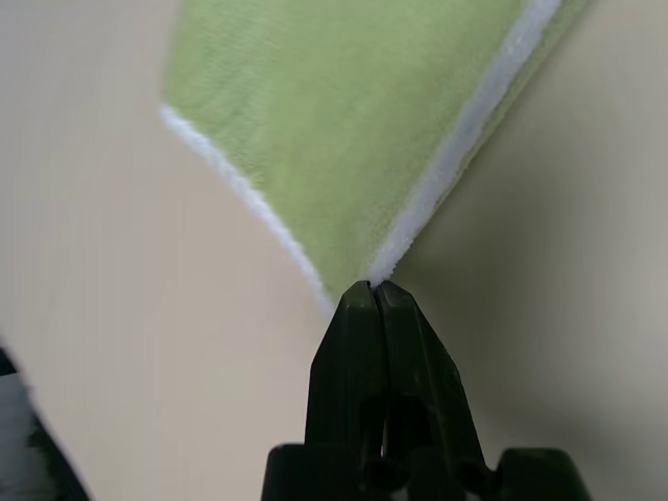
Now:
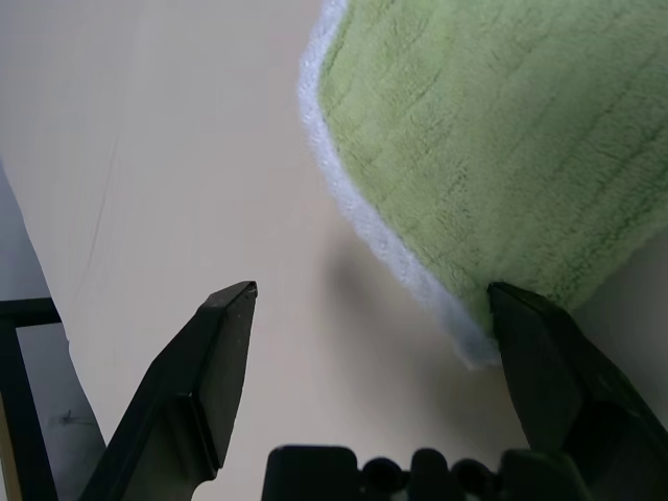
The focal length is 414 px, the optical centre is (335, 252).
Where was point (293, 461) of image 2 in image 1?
on the gripper
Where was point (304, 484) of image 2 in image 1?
on the gripper
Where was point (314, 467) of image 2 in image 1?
on the gripper
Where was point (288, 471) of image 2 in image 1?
on the gripper
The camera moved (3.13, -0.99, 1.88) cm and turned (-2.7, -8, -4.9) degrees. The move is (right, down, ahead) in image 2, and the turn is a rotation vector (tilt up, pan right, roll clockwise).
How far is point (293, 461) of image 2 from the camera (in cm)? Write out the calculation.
Same point in image 1: it moves with the camera, so can't triangulate
Depth ≈ 6.0 cm
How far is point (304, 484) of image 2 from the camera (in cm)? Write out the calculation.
Same point in image 1: it moves with the camera, so can't triangulate
Depth ≈ 5.8 cm
